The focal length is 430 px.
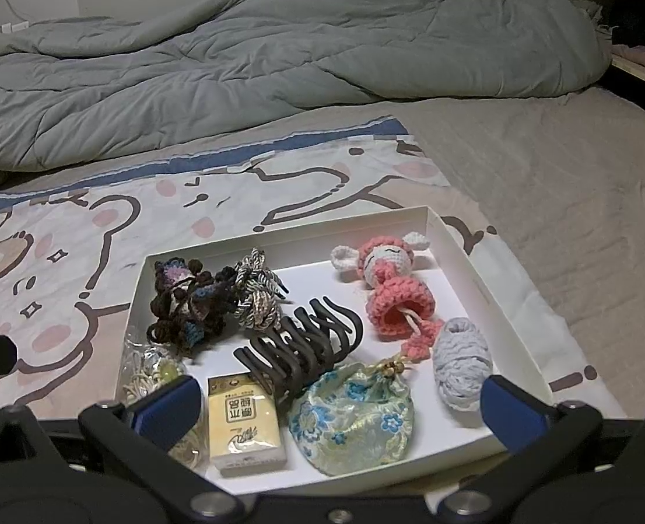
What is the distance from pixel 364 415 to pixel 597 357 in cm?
24.8

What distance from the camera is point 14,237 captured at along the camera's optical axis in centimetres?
56.2

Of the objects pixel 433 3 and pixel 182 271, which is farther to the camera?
pixel 433 3

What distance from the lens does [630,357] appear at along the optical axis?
1.139 ft

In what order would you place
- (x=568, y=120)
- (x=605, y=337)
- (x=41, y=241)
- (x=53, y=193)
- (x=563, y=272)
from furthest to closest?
(x=568, y=120) → (x=53, y=193) → (x=41, y=241) → (x=563, y=272) → (x=605, y=337)

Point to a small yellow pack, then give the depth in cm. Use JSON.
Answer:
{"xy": [244, 417], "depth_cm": 30.2}

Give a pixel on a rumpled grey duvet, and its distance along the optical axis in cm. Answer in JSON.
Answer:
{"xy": [247, 58], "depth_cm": 82.5}

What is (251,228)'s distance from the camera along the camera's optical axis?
535 mm

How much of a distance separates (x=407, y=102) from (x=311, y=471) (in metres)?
0.777

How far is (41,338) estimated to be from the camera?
409 millimetres

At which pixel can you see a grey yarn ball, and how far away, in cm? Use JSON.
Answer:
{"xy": [461, 366], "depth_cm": 30.1}

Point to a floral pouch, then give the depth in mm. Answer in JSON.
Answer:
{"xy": [351, 417], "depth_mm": 294}

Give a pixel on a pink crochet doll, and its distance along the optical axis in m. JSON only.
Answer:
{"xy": [392, 287], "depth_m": 0.363}

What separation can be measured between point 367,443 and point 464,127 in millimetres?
655

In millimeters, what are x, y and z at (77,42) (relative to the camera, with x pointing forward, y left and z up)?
(889, 640, 569)

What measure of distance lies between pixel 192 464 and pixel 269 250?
0.240m

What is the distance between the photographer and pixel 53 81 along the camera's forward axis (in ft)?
2.627

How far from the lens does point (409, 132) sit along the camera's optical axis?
0.740 m

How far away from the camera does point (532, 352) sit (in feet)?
1.102

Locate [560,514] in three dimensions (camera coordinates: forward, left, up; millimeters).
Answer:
(46, -33, -35)

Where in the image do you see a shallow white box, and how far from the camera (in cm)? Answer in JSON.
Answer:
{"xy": [463, 257], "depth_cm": 39.5}

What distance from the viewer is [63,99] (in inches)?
29.93

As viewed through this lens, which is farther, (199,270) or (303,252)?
(303,252)
